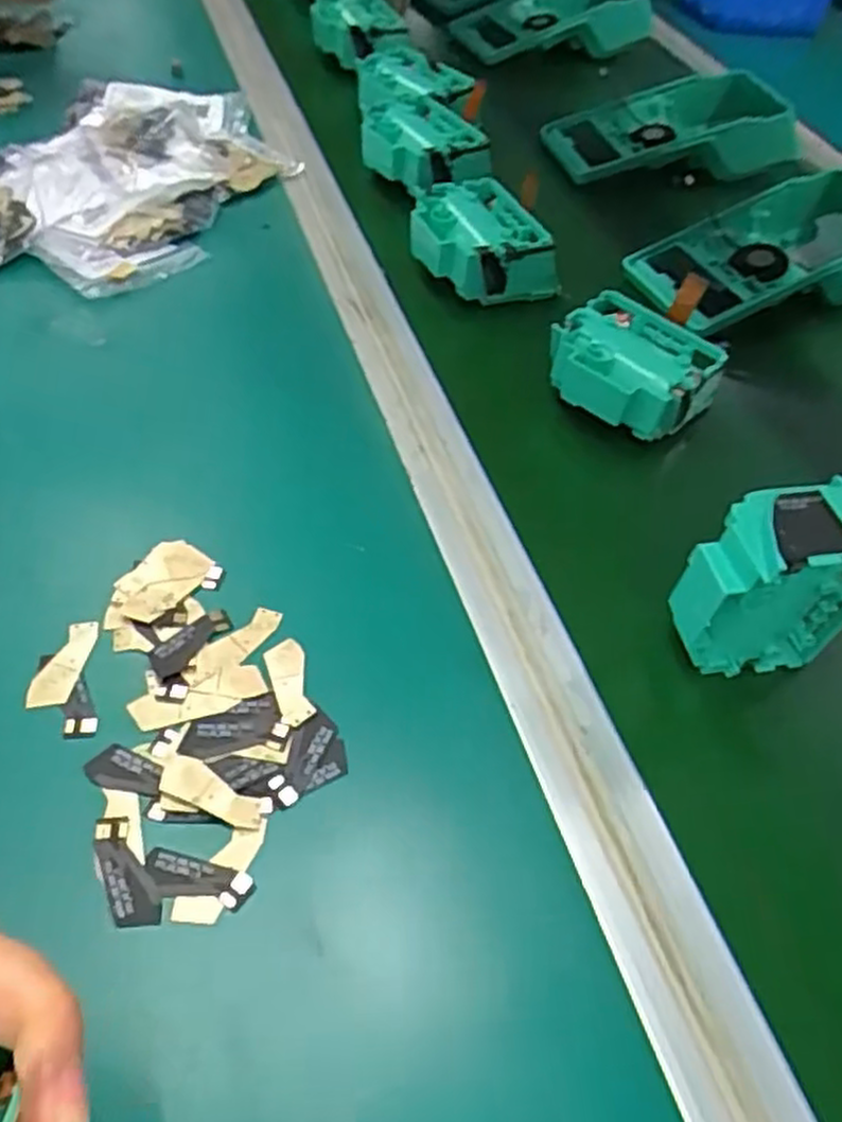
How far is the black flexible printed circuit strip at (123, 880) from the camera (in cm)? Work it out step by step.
Endpoints: (106, 819), (142, 927)
True size ≈ 3.6 cm
Size in the image = √((142 - 106)² + (927 - 819)²) = 114 px
Focal length ≈ 800 px
Distance = focal length × true size / size in the image = 800 × 3.6 / 114 = 25.3 cm
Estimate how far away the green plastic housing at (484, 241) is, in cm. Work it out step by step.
Endpoints: (409, 241), (553, 242)
True size ≈ 8.5 cm
Size in the image = √((553 - 409)² + (242 - 241)²) = 144 px
Distance = focal length × true size / size in the image = 800 × 8.5 / 144 = 47.2 cm
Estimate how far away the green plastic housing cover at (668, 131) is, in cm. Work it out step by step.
Endpoints: (542, 144), (794, 121)
True size ≈ 18.5 cm
Size in the image = √((794 - 542)² + (144 - 121)²) = 253 px
Distance = focal length × true size / size in the image = 800 × 18.5 / 253 = 58.5 cm
